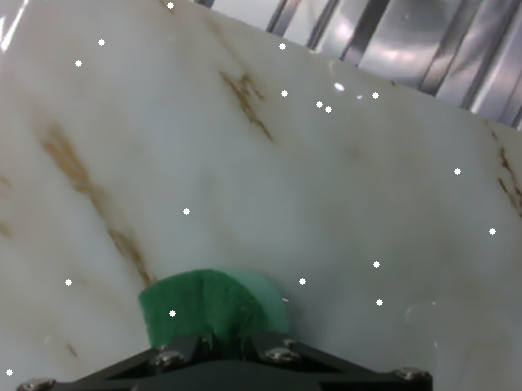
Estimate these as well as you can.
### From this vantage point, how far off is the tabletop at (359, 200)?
about 28.1 centimeters

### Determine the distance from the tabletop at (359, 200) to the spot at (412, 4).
about 9.8 centimeters

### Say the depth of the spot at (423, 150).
about 27.9 centimeters

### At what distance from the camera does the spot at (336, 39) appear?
about 28.5 centimeters

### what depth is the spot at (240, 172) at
about 28.4 centimeters

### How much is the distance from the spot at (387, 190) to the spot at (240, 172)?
about 7.1 centimeters

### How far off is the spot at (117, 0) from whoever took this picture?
about 29.0 centimeters

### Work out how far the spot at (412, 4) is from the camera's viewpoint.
about 28.3 centimeters

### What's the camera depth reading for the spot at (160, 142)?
about 28.7 centimeters

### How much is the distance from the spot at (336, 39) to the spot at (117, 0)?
about 11.2 centimeters

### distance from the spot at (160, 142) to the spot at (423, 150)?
about 12.8 centimeters

